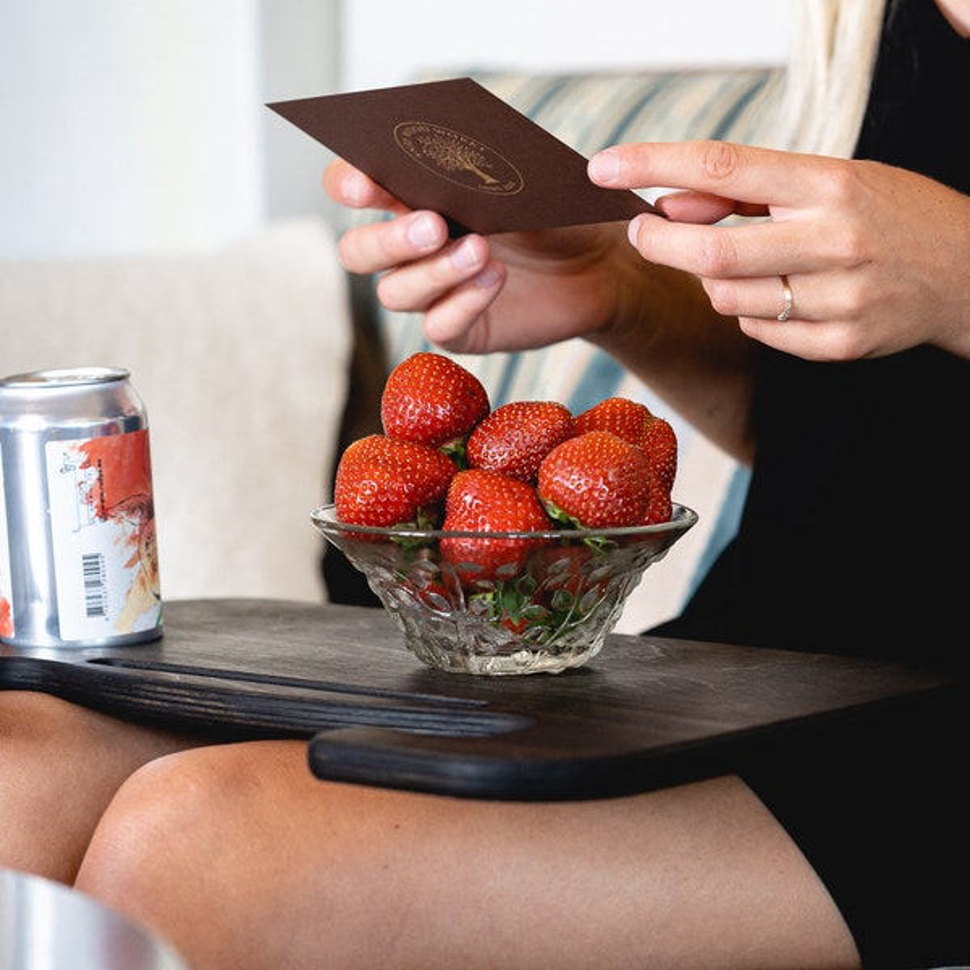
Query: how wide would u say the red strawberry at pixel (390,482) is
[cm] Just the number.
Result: 4.6
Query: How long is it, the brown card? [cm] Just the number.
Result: 16.0
